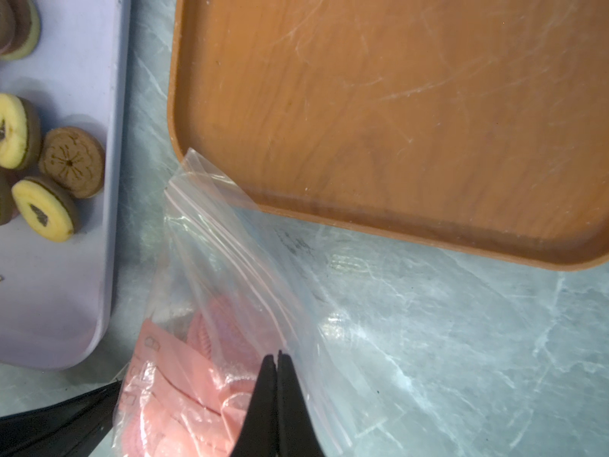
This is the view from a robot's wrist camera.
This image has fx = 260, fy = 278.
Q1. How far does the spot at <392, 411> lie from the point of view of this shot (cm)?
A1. 16.4

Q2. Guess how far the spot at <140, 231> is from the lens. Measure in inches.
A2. 5.1

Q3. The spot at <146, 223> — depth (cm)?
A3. 12.9

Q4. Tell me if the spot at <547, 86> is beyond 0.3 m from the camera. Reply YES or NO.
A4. NO

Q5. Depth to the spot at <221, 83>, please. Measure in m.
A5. 0.116

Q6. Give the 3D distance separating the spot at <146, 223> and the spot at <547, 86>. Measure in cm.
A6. 20.3

